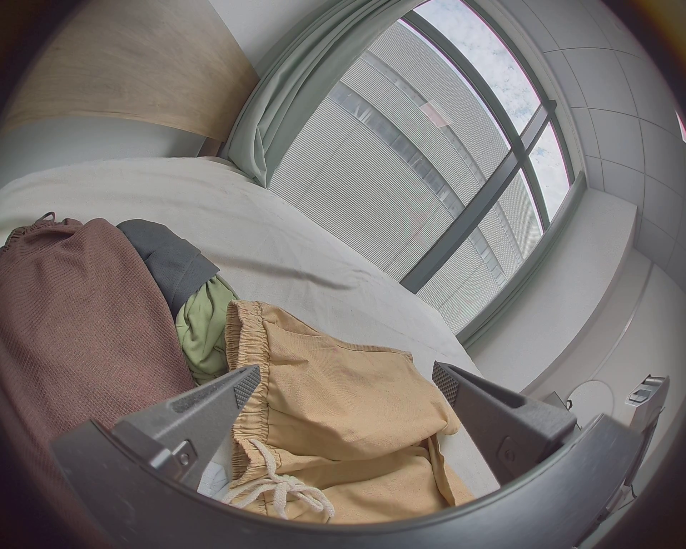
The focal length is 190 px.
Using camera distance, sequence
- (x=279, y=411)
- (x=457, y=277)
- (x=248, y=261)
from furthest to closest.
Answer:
(x=457, y=277) > (x=248, y=261) > (x=279, y=411)

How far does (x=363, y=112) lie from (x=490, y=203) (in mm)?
1122

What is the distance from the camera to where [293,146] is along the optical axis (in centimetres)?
92.3

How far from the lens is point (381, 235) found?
50.36 inches

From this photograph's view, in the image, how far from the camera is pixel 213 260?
271 millimetres

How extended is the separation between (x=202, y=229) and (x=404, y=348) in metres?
0.587

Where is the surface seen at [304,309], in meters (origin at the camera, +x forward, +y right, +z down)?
(0.351, -0.074, 0.065)

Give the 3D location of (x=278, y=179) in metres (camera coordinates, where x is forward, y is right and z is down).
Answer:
(1.012, -0.392, -0.585)

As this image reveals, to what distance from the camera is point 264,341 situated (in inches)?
6.24

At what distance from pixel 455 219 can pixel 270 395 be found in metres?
1.608

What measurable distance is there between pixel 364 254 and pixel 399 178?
578 millimetres

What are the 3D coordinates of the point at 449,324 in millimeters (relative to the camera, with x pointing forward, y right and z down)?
(1739, 1120, 510)

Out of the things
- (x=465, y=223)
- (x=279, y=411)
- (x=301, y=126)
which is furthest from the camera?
(x=465, y=223)

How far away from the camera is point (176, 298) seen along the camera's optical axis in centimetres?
14.9

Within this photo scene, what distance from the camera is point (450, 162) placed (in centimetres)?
107.5

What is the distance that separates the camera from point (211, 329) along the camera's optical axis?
163 mm

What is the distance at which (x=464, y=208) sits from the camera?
1.265 metres

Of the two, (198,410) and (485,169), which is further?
(485,169)

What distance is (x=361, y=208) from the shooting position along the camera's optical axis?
1.173 meters

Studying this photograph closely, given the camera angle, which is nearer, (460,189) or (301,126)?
(301,126)

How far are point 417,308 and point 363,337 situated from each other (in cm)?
76.6

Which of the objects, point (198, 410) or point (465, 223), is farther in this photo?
point (465, 223)

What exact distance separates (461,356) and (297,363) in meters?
1.130
